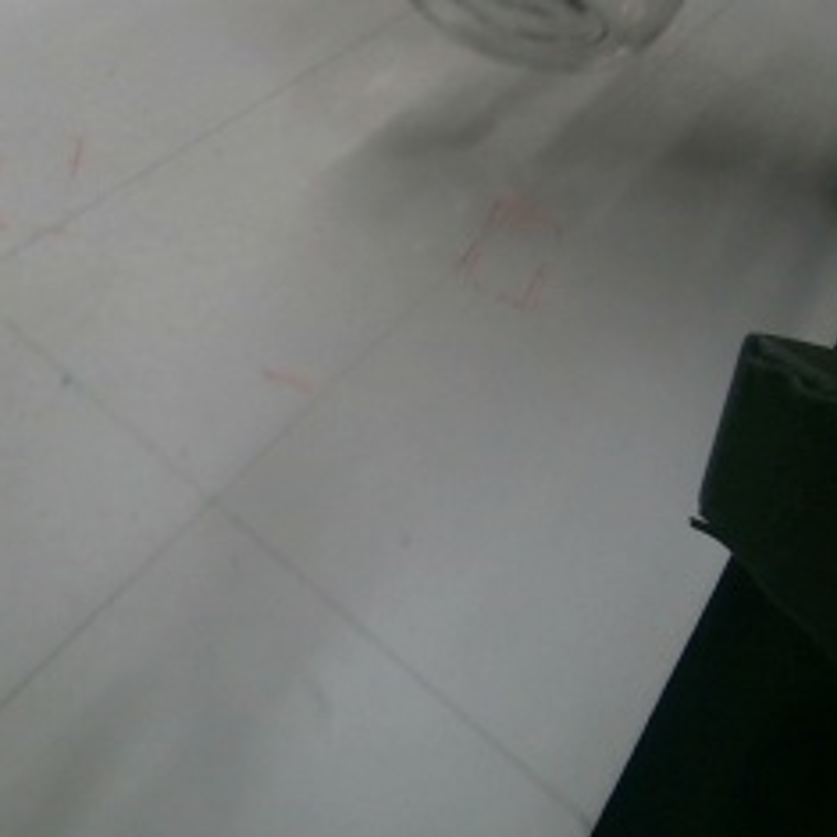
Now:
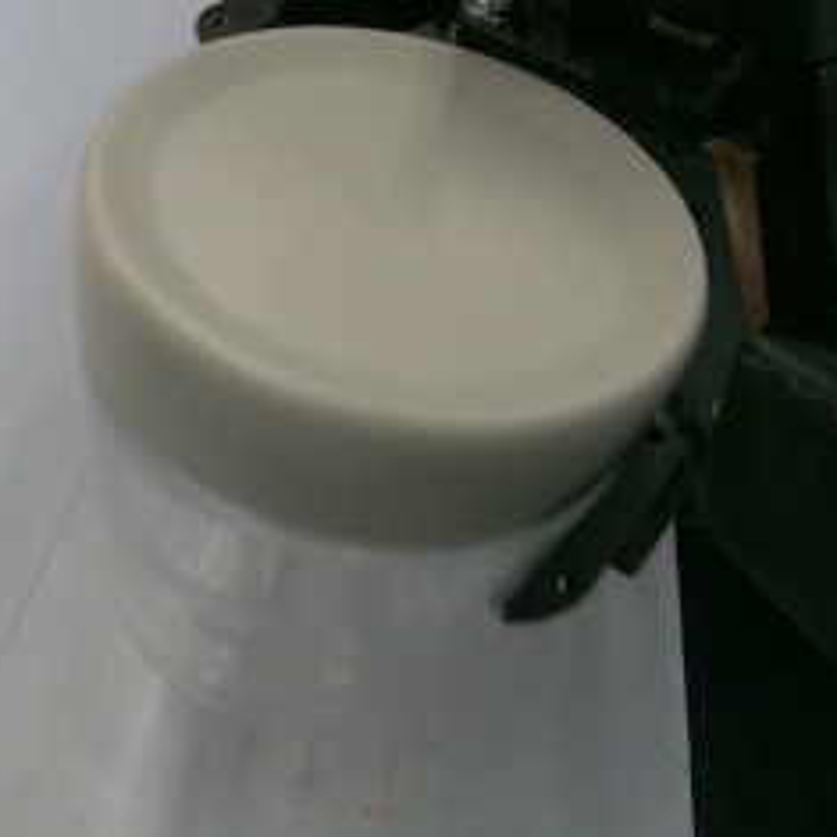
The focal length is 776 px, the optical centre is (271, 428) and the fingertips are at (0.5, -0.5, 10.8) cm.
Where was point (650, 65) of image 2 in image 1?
out of view
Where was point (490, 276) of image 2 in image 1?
out of view
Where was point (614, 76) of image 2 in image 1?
out of view
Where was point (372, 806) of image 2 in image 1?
[510, 293]
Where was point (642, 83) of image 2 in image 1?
out of view
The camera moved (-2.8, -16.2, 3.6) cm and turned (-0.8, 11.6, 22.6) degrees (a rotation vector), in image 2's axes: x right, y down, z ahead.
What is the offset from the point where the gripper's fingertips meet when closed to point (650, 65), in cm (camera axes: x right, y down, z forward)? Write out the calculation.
In image 1: out of view, so can't triangulate
Depth by eye ≈ 13.7 cm
Right of the camera = (x - centre x) · depth / focal length = (650 - 271) · 13.7 / 776 = 6.7 cm
Down from the camera = (y - centre y) · depth / focal length = (65 - 428) · 13.7 / 776 = -6.4 cm
From the fingertips = (right, down, depth) - fingertips = (6.7, -6.4, 13.7) - (0.5, -0.5, 10.8) = (6.2, -5.9, 2.9) cm
Would closing now pinch that exact spot? no
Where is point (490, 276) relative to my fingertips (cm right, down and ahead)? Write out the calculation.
In image 1: out of view, so can't triangulate
Depth by eye ≈ 11.7 cm
Right of the camera = (x - centre x) · depth / focal length = (490 - 271) · 11.7 / 776 = 3.3 cm
Down from the camera = (y - centre y) · depth / focal length = (276 - 428) · 11.7 / 776 = -2.3 cm
From the fingertips = (right, down, depth) - fingertips = (3.3, -2.3, 11.7) - (0.5, -0.5, 10.8) = (2.8, -1.8, 0.9) cm
Would closing now pinch that exact spot? maybe
